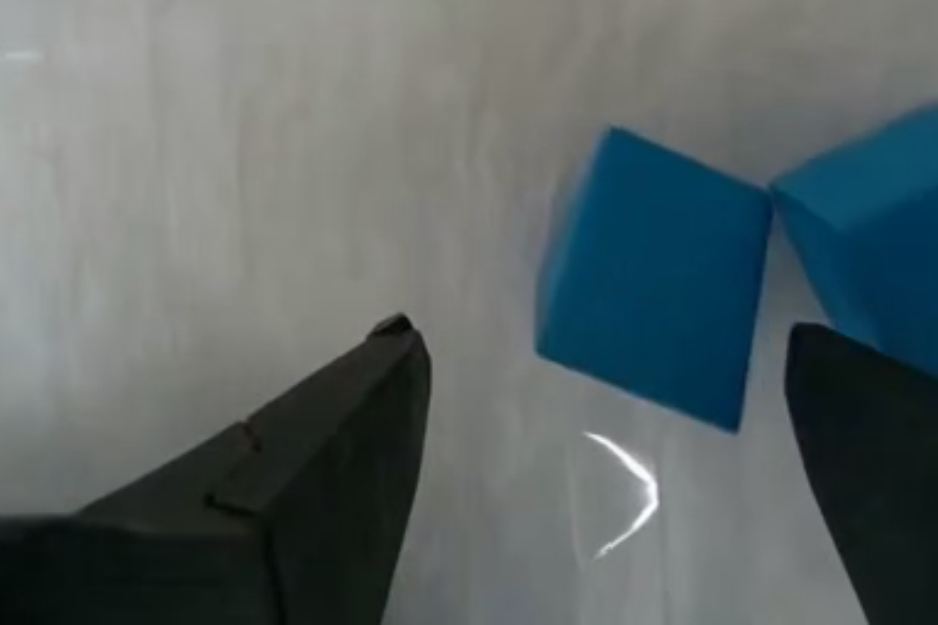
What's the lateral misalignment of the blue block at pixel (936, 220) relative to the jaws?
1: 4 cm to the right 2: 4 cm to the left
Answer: 1
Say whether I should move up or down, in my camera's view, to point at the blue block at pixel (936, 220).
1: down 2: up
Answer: 2
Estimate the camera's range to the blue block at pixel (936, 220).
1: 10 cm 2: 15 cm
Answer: 1
